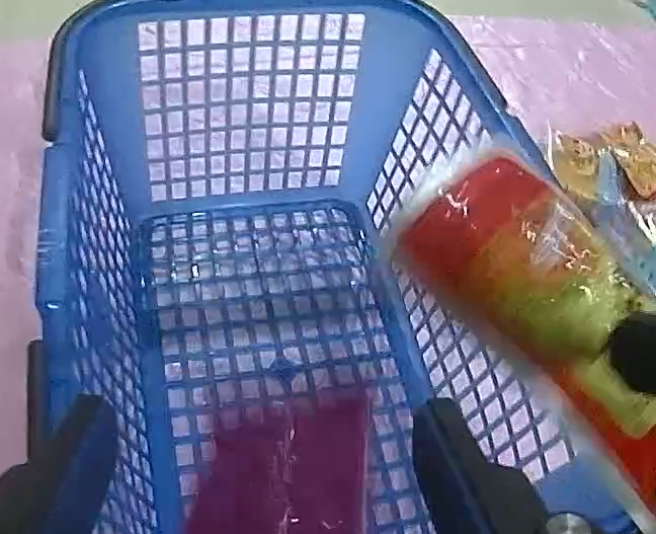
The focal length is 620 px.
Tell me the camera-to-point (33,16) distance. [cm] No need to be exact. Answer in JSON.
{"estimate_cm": 114}
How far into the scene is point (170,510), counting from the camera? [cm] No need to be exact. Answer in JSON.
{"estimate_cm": 24}
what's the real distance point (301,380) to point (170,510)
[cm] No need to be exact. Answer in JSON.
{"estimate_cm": 9}
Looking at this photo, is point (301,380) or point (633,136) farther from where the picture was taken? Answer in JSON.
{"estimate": "point (633,136)"}
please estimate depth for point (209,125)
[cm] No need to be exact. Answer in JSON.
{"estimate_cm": 31}
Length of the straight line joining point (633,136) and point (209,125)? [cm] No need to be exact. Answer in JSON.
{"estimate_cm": 33}
